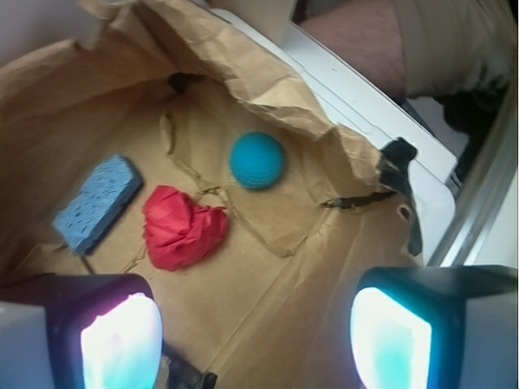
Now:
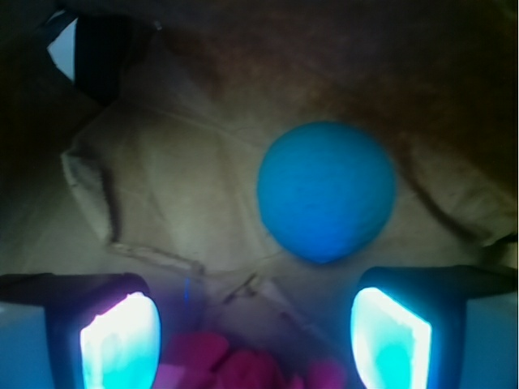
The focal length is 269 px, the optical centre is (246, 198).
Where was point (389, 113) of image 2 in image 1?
[298, 138]
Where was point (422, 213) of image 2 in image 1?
[302, 187]
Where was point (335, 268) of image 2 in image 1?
[253, 195]
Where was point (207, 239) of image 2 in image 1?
[205, 166]
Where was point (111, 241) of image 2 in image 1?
[169, 153]
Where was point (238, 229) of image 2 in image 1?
[219, 167]
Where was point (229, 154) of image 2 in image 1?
[226, 133]
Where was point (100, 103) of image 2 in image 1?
[176, 91]
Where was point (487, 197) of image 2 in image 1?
[324, 186]
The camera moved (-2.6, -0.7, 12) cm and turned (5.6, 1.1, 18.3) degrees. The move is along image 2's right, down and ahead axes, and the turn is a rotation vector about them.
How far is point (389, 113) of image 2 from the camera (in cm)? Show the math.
Same point in image 1: (298, 138)
Lens distortion: small
With the camera's turn undone = (298, 138) rotated by (-5.6, -1.1, -18.3) degrees = (275, 153)
Disparity in x = 275 − 389 = -114 px
Pixels from centre = 275 − 246 = 29 px
Depth = (focal length × move right − pixels from centre × move ahead) ÷ disparity = (269 × (-2.6) − 29 × 12) ÷ (-114) = (-699.4 − 348) ÷ (-114) = -1047.4 ÷ (-114) = 9.2 cm
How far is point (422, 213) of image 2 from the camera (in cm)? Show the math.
Same point in image 1: (302, 187)
Lens distortion: too large to triangulate
Estimated depth ≈ 9.7 cm
